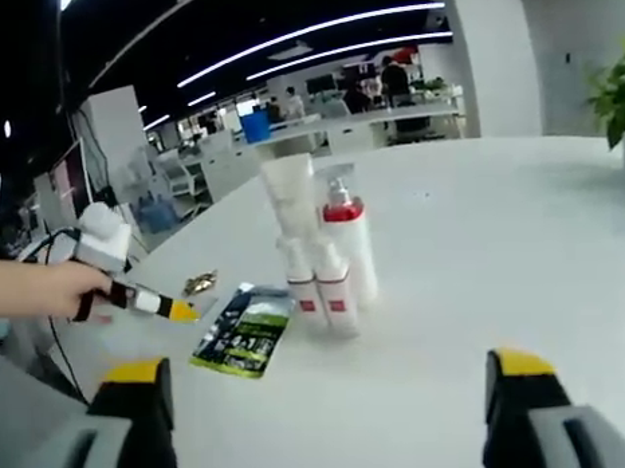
Q: From where this photo was taken, how far away is the surface at x=129, y=87?
A: 368.4 centimetres
Q: Is the surface at x=463, y=272 more than 70 centimetres from where the picture was taken?
A: no
Q: How long would a straight line from the surface at x=537, y=121 to the surface at x=476, y=187 be?
A: 239.0 centimetres
